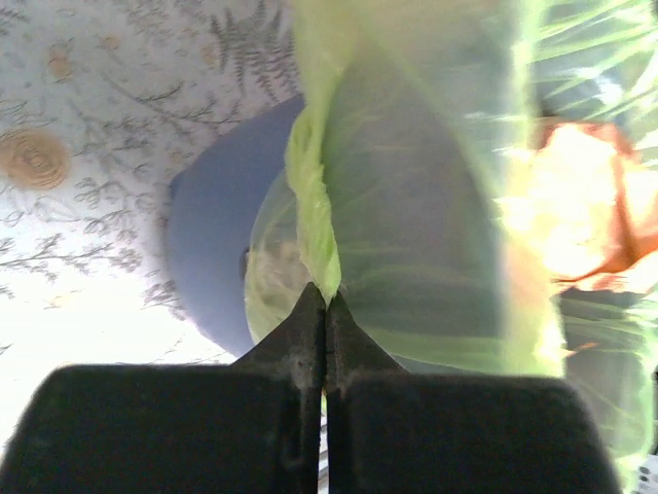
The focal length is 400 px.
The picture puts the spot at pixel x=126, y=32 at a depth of 29.2 cm.
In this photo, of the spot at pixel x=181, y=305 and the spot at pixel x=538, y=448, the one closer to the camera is the spot at pixel x=538, y=448.
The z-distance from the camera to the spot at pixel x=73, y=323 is 27.0 cm.
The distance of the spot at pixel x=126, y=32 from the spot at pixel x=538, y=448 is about 35.7 cm.
